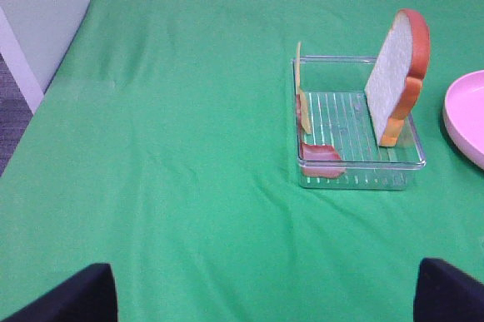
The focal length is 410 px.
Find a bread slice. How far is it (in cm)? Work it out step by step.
Location: (393, 87)
Edge pixels: (375, 132), (422, 17)
Size in pixels = √((422 − 375)² + (132 − 17)²) = 124 px
Actual size ≈ 13.8 cm
Depth = focal length × actual size ÷ size in pixels = 410 × 13.8 ÷ 124 = 45.6 cm
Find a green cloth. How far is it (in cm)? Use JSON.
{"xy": [265, 287], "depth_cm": 38.5}
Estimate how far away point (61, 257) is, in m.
0.400
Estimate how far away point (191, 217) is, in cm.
43.3
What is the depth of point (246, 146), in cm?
50.3
